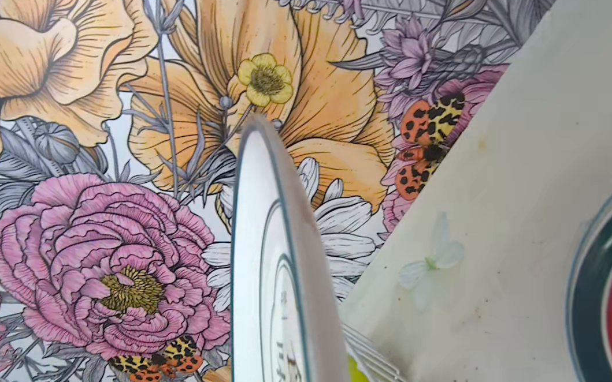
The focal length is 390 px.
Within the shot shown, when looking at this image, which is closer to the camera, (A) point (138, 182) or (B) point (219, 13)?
(B) point (219, 13)

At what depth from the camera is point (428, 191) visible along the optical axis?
512mm

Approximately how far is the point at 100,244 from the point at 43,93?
0.20 metres

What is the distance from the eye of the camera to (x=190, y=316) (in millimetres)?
655

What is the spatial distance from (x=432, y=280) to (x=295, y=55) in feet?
0.97

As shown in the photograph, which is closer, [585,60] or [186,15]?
[585,60]

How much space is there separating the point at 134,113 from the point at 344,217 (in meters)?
0.30

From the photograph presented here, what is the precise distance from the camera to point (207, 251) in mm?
596

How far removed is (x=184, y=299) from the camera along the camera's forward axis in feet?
2.09

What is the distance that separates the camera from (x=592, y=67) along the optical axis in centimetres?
33.9

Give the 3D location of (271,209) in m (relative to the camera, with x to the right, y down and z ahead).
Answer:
(-0.014, 0.008, 0.171)

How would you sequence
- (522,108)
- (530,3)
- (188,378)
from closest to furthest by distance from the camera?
(522,108)
(530,3)
(188,378)

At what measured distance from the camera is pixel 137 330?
667 millimetres

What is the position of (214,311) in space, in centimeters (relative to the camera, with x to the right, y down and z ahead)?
(-14.8, 18.9, 65.1)

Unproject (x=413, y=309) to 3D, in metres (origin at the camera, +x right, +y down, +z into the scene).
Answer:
(0.128, 0.132, 0.439)

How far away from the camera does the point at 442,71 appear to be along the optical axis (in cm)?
48.3

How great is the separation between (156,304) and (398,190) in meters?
0.42

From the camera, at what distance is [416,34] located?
0.46 meters

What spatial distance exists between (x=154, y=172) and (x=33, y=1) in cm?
20.2

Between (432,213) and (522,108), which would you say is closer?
(522,108)

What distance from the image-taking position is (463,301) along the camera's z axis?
14.54 inches

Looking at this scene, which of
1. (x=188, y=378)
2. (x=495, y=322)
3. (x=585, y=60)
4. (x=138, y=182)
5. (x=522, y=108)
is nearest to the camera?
(x=495, y=322)

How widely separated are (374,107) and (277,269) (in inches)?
14.57
